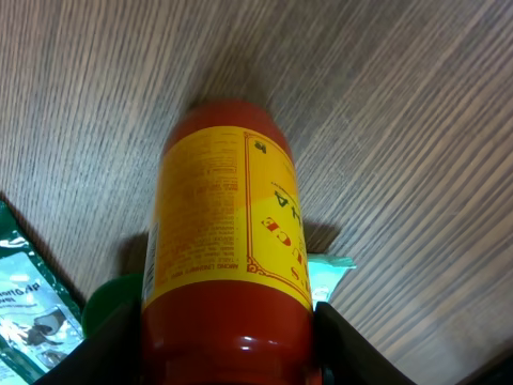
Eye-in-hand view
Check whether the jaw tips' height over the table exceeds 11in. No
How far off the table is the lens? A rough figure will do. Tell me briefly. It's 7in up.
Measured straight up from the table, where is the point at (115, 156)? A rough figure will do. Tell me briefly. It's 0in up.
